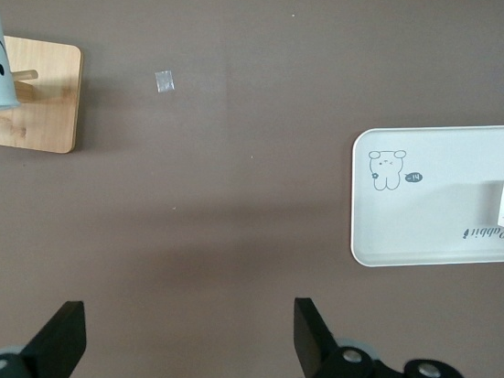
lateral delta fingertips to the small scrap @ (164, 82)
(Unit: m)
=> 0.066 m to the left
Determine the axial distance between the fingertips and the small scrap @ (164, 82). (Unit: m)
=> about 0.385 m
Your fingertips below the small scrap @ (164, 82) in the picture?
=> yes
